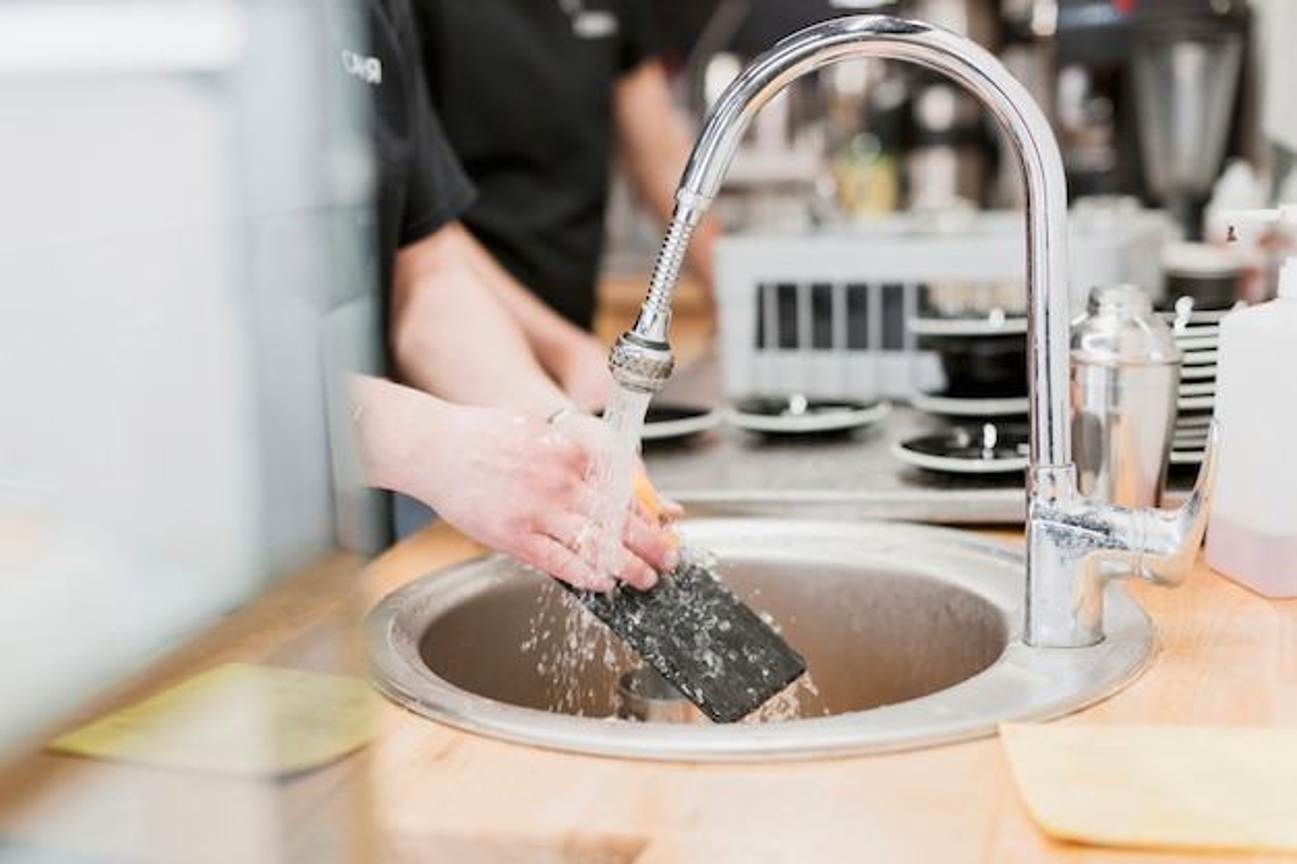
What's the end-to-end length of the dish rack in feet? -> 1.5
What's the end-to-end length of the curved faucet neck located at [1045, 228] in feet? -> 1.3
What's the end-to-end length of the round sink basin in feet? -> 1.8
